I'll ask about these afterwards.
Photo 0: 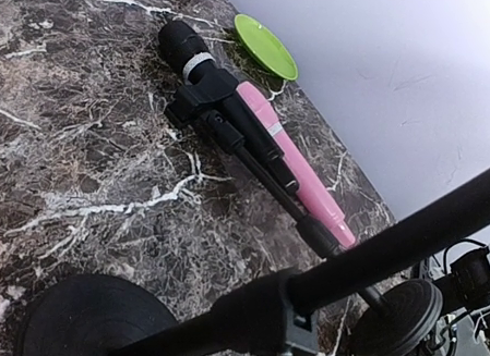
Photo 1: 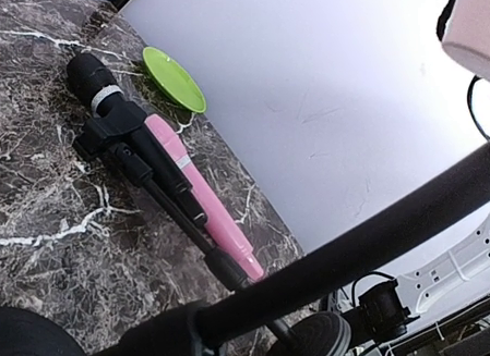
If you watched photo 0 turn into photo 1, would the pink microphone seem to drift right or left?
left
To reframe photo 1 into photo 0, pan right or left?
left
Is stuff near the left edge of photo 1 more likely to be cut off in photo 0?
no
